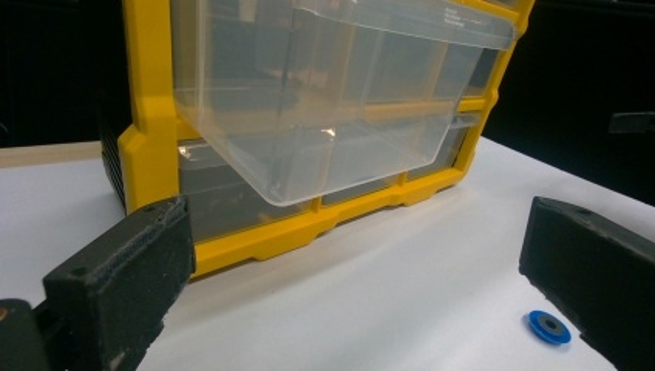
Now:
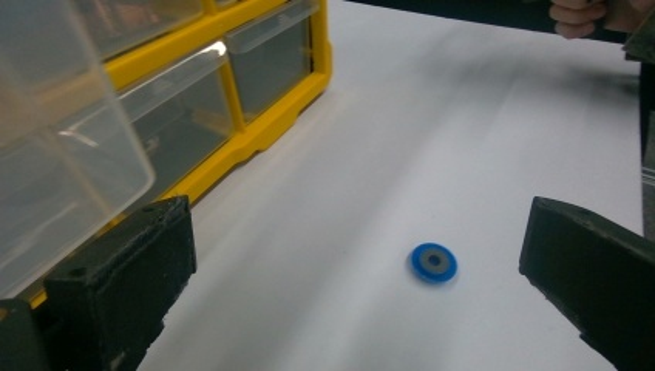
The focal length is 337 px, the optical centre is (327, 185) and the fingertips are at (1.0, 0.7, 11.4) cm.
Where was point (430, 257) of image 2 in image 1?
[546, 321]
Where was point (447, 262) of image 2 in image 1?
[562, 329]
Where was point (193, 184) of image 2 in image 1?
[356, 206]
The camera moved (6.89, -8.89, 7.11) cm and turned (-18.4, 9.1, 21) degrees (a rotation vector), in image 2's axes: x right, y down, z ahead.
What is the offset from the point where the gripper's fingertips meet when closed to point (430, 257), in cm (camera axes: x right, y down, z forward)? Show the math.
Match in image 1: (546, 321)
Lens distortion: small
With the camera's turn undone = (546, 321) rotated by (18.4, -9.1, -21) degrees = (482, 136)
Shift in y = 136 - 257 = -121 px
Pixels from centre = 136 - 185 = -49 px
Depth = (focal length * move down - pixels from centre * move ahead) / shift = (337 * (-8.89) - (-49) * 7.11) / (-121) = (-2995.93 - (-348.39)) / (-121) = -2647.54 / (-121) = 21.9 cm
Right of the camera = (x - centre x) * depth / focal length = (430 - 327) * 21.9 / 337 = 6.7 cm
Down from the camera = (y - centre y) * depth / focal length = (257 - 185) * 21.9 / 337 = 4.7 cm
From the fingertips = (right, down, depth) - fingertips = (6.7, 4.7, 21.9) - (1.0, 0.7, 11.4) = (5.7, 4.0, 10.5) cm
Is that point where the fingertips would close? no
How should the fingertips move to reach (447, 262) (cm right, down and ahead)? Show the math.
Match in image 1: (562, 329)
Lens distortion: small
With the camera's turn undone = (562, 329) rotated by (18.4, -9.1, -21) degrees = (495, 137)
Shift in y = 137 - 262 = -125 px
Pixels from centre = 137 - 185 = -48 px
Depth = (focal length * move down - pixels from centre * move ahead) / shift = (337 * (-8.89) - (-48) * 7.11) / (-125) = (-2995.93 - (-341.28)) / (-125) = -2654.65 / (-125) = 21.2 cm
Right of the camera = (x - centre x) * depth / focal length = (447 - 327) * 21.2 / 337 = 7.5 cm
Down from the camera = (y - centre y) * depth / focal length = (262 - 185) * 21.2 / 337 = 4.8 cm
From the fingertips = (right, down, depth) - fingertips = (7.5, 4.8, 21.2) - (1.0, 0.7, 11.4) = (6.5, 4.1, 9.8) cm
Is that point where the fingertips would close? no
